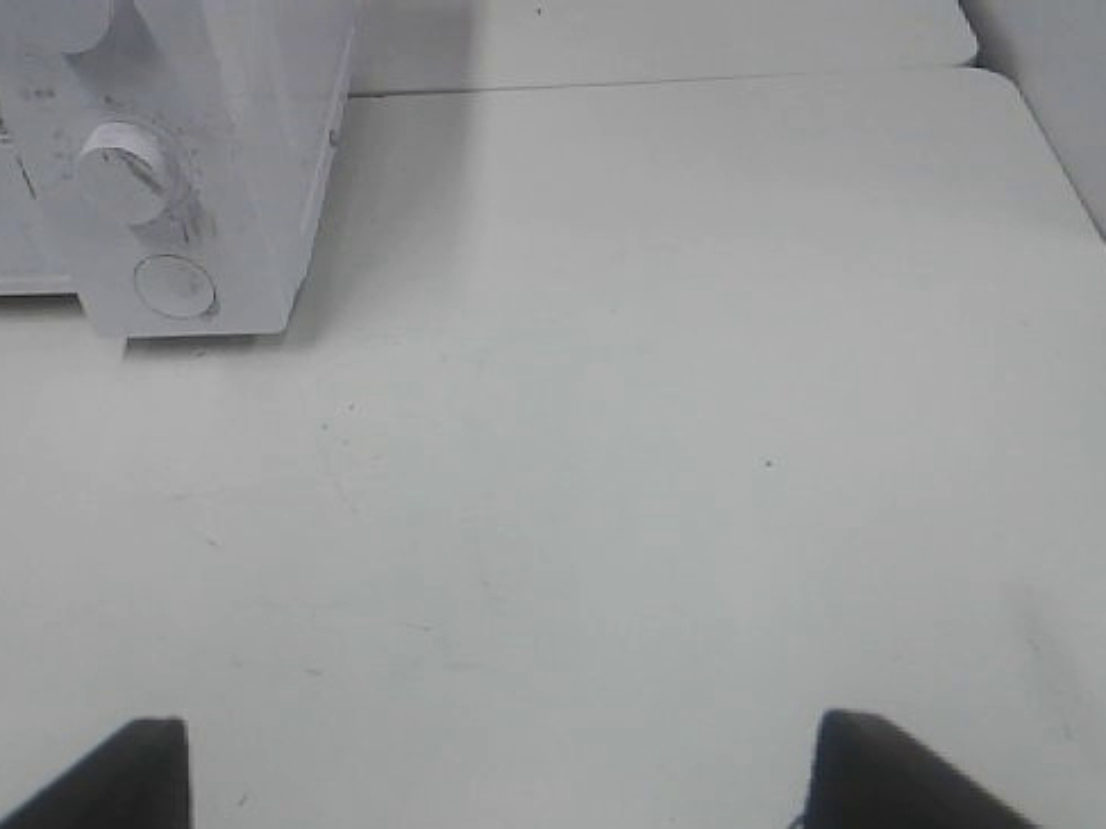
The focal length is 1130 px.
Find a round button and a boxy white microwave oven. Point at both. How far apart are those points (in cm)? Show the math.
Round button: pixel (171, 285), depth: about 51.5 cm
Boxy white microwave oven: pixel (137, 171), depth: about 45.2 cm
Difference across the image: about 3.3 cm
Depth difference = 51.5 - 45.2 = 6.3 cm
Distance = sqrt(difference across the image^2 + depth difference^2) = sqrt(3.3^2 + 6.3^2) = 7.1 cm
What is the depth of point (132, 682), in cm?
42.9
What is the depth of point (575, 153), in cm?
65.2
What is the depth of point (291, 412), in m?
0.52
